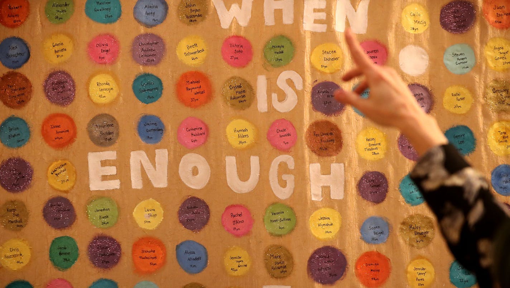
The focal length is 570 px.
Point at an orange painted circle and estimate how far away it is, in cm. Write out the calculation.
Pixel: (193, 89)
Edge pixels: (188, 72), (199, 105)
Span in pixels = sqrt((199 - 188)**2 + (105 - 72)**2) = 35 px
Real span ~ 6.6 cm
Distance from the camera = focal length * real span / span in pixels = 570 * 6.6 / 35 = 107.5 cm
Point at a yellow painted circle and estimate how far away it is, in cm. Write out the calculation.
Pixel: (371, 144)
Edge pixels: (366, 128), (375, 159)
Span in pixels = sqrt((375 - 366)**2 + (159 - 128)**2) = 32 px
Real span ~ 6.0 cm
Distance from the camera = focal length * real span / span in pixels = 570 * 6.0 / 32 = 106.9 cm
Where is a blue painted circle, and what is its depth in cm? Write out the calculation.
Pixel: (192, 256)
Edge pixels: (180, 242), (202, 270)
Span in pixels = sqrt((202 - 180)**2 + (270 - 242)**2) = 36 px
Real span ~ 6.5 cm
Distance from the camera = focal length * real span / span in pixels = 570 * 6.5 / 36 = 102.9 cm
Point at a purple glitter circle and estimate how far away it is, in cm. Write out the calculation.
Pixel: (326, 265)
Edge pixels: (309, 274), (344, 255)
Span in pixels = sqrt((344 - 309)**2 + (274 - 255)**2) = 40 px
Real span ~ 7.2 cm
Distance from the camera = focal length * real span / span in pixels = 570 * 7.2 / 40 = 102.6 cm
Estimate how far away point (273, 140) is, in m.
1.04
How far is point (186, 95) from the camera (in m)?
1.06
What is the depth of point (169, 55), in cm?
106.5
